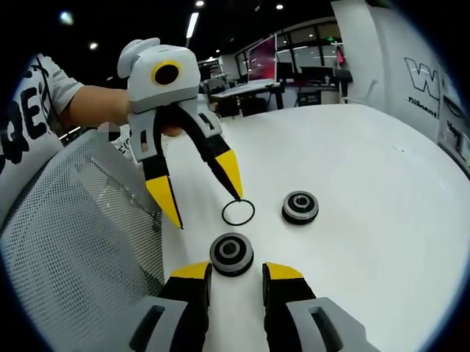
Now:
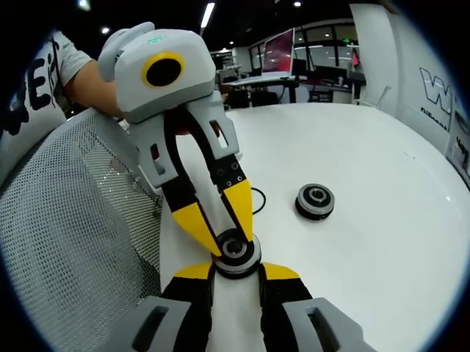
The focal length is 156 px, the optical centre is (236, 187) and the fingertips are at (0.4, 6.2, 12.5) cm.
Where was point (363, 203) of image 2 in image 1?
[349, 204]
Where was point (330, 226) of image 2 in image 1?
[317, 229]
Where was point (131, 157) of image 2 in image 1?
[127, 176]
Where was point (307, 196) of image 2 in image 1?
[291, 203]
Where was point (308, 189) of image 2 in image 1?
[292, 197]
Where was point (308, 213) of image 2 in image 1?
[293, 219]
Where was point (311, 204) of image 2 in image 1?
[296, 211]
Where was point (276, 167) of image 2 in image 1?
[264, 177]
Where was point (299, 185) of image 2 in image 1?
[284, 193]
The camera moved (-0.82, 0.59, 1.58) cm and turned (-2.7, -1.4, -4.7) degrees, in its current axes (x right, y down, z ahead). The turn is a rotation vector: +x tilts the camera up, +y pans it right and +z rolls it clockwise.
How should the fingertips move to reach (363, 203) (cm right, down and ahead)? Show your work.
Same point in image 1: (349, 204)
Lens distortion: too large to triangulate
Estimated depth ≈ 14.8 cm
Right of the camera ≈ 16.0 cm
Down from the camera ≈ 2.1 cm
Offset = (right, down, depth) − fingertips = (16.0, 2.1, 14.8) − (0.4, 6.2, 12.5) = (15.6, -4.1, 2.3) cm
Between the fingers? no
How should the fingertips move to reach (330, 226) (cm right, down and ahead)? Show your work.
Same point in image 1: (317, 229)
Lens distortion: too large to triangulate
Estimated depth ≈ 13.6 cm
Right of the camera ≈ 9.7 cm
Down from the camera ≈ 4.1 cm
Offset = (right, down, depth) − fingertips = (9.7, 4.1, 13.6) − (0.4, 6.2, 12.5) = (9.3, -2.1, 1.1) cm
Between the fingers? no
